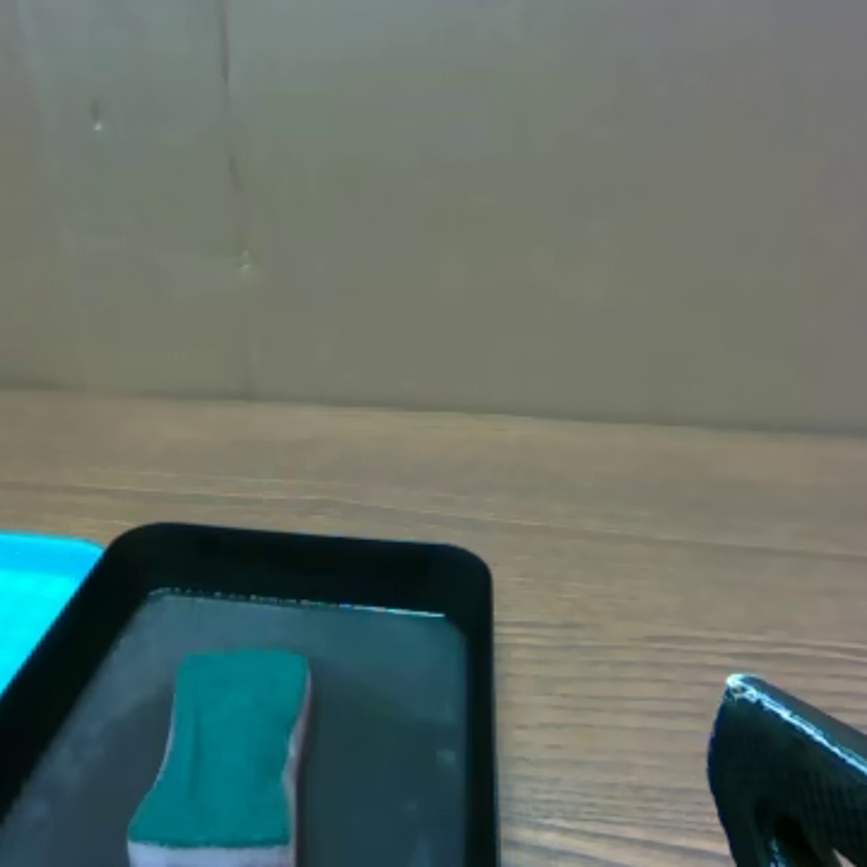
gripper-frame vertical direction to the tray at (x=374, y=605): down
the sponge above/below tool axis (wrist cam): 156 mm down
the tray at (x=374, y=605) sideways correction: 19 mm right
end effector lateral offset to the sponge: 41 mm left
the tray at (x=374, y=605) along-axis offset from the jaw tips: 253 mm
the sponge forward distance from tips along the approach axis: 111 mm
